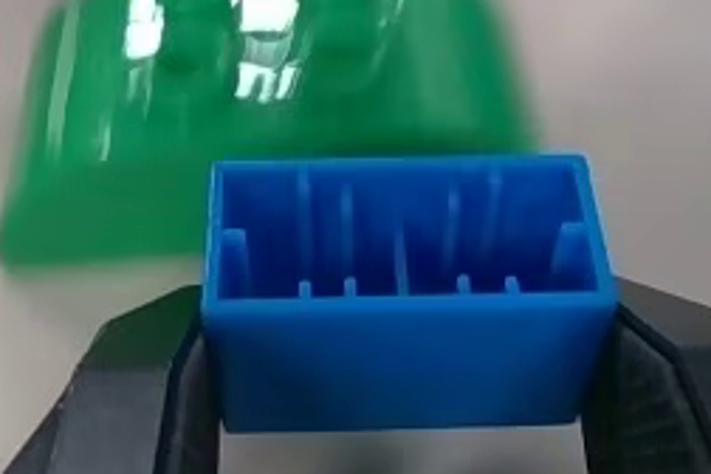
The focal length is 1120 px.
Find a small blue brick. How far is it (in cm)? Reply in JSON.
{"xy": [486, 334], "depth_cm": 8.7}
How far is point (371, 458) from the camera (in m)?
0.108
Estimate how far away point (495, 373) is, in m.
0.091
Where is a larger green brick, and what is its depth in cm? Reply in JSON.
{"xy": [198, 57], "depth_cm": 12.1}
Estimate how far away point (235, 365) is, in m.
0.090
